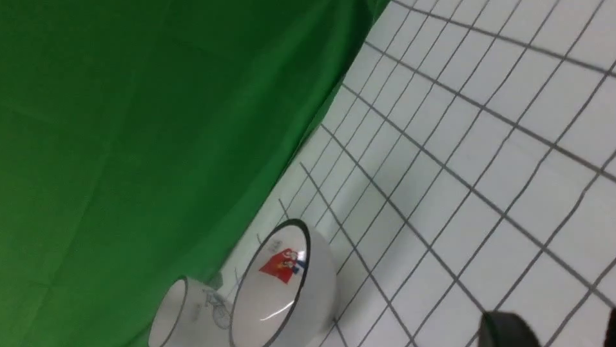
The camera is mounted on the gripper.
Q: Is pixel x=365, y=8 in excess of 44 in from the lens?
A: No.
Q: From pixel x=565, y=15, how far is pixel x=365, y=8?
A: 11.3 in.
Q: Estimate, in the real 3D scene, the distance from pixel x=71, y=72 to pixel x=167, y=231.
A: 7.8 in.
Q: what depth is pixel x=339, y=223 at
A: 20.2 in.
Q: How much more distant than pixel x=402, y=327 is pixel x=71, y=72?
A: 9.1 in.
